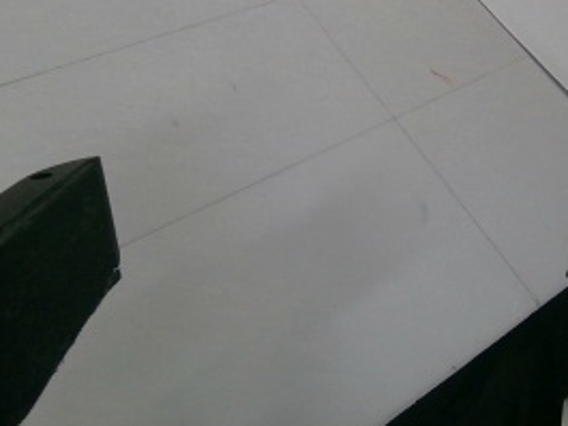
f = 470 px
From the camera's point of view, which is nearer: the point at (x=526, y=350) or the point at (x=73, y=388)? the point at (x=73, y=388)
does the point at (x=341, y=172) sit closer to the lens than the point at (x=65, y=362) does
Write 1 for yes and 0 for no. 0
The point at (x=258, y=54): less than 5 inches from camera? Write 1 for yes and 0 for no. 0
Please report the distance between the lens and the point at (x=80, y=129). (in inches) 8.0 inches
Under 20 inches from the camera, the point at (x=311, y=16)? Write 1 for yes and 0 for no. 1
